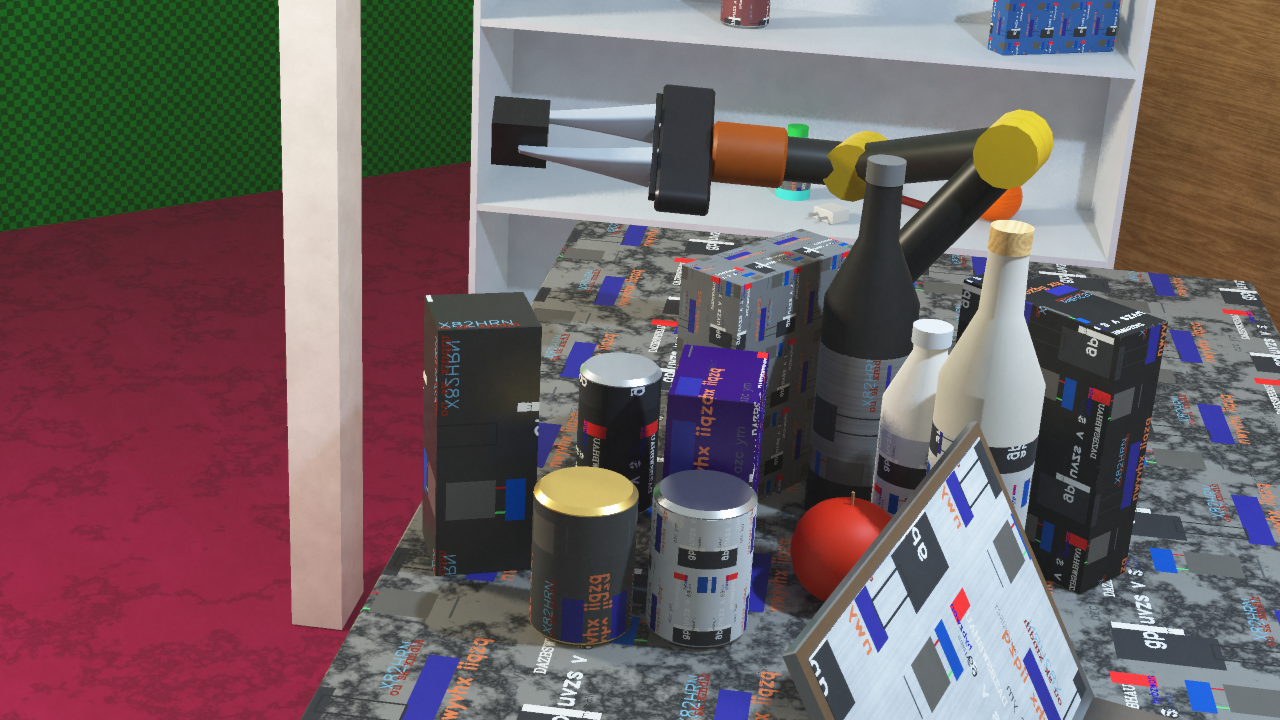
Input: How long would a straight line from the box at 480,431 to the block at 519,130 be?
1: 0.8 metres
2: 0.6 metres
3: 0.4 metres
Output: 3
Input: Could you figure out which of the block at 519,130 and the bottle at 861,342 is farther away?
1: the bottle
2: the block
Output: 2
Input: Out of the can at 620,418 and the surface at 399,515, which is closer in?
1: the can at 620,418
2: the surface at 399,515
Output: 1
Input: Please tell me the depth of the box at 480,431 as seen from the camera.
1: 11.0 metres
2: 5.4 metres
3: 2.7 metres
4: 1.3 metres
Output: 4
Input: What's the distance between the bottle at 861,342 and the surface at 399,515?
1: 5.2 metres
2: 2.0 metres
3: 3.2 metres
Output: 2
Input: What distance separates the surface at 432,511 from the camera?
1: 2.4 metres
2: 1.4 metres
Output: 2
